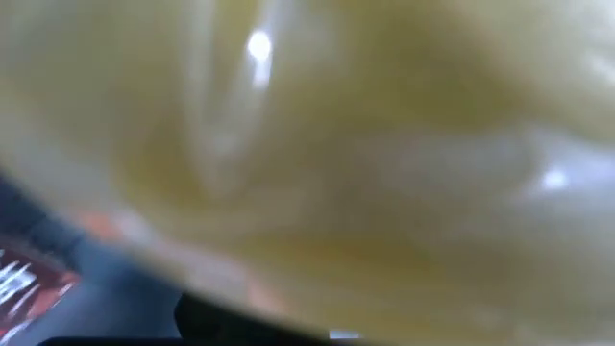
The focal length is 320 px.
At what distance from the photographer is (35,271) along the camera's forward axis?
27.0cm

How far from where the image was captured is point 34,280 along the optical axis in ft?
0.895

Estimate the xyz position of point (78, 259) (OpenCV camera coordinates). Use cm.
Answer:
(-23.5, 8.3, 31.8)

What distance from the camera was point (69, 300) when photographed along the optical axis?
29.9 centimetres

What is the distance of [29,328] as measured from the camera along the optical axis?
0.284m

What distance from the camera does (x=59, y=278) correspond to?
29.3cm

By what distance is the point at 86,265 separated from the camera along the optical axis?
317 mm

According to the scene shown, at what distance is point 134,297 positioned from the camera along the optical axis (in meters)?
0.305

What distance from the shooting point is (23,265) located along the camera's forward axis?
0.848ft
